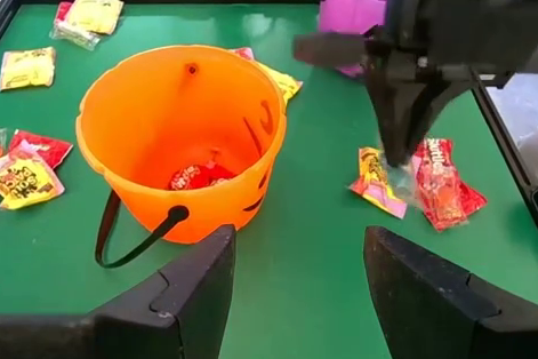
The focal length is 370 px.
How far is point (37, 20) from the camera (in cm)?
61.1
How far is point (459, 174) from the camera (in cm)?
44.5
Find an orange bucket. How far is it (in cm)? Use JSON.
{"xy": [183, 109], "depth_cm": 41.0}
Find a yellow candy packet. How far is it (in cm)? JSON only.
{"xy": [27, 65], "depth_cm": 53.5}
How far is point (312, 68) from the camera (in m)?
0.55
